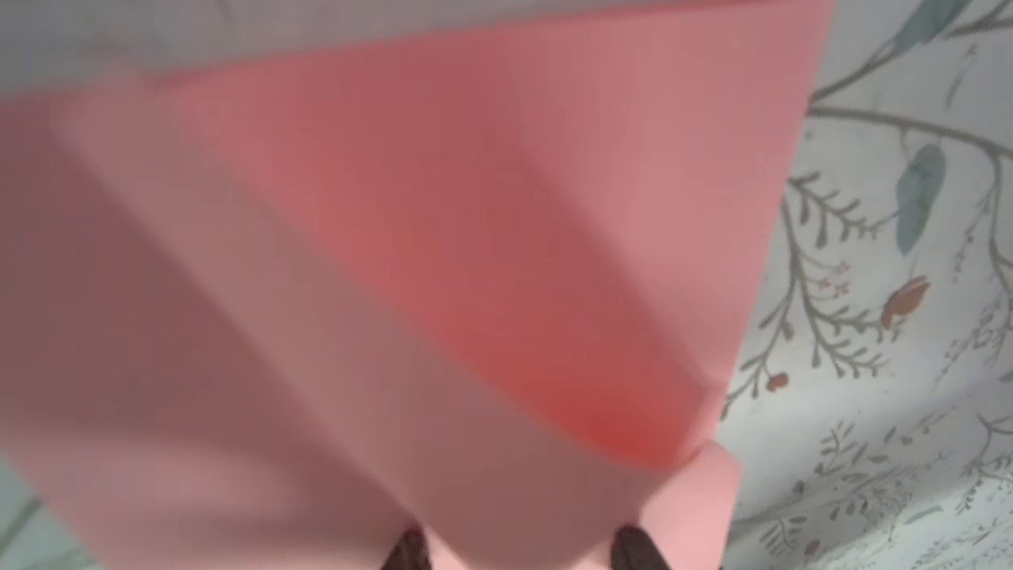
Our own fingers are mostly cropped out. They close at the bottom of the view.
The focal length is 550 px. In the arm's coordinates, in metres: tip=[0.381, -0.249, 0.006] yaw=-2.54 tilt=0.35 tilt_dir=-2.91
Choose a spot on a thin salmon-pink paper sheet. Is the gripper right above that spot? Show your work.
Thin salmon-pink paper sheet: pixel (271, 403)
Spot straight below the gripper: (513, 534)
Error right in the image ~ -0.030 m
Error up in the image ~ 0.043 m
Image right, in the arm's axes = (cos(yaw), sin(yaw)) = (cos(-2.54), sin(-2.54)) = (-0.824, -0.566)
Image up, in the arm's axes = (-sin(yaw), cos(yaw)) = (0.566, -0.824)
Move = error right * image right + error up * image up = -0.030 * (-0.824, -0.566) + 0.043 * (0.566, -0.824) = (0.049, -0.018) m
New position = tip + move = (0.381, -0.249) + (0.049, -0.018) = (0.430, -0.267) m
Length of the move = sqrt(0.049**2 + (-0.018)**2) = 0.052 m
Lined up (within 0.02 m)? 0.052 >= 0.02, so no
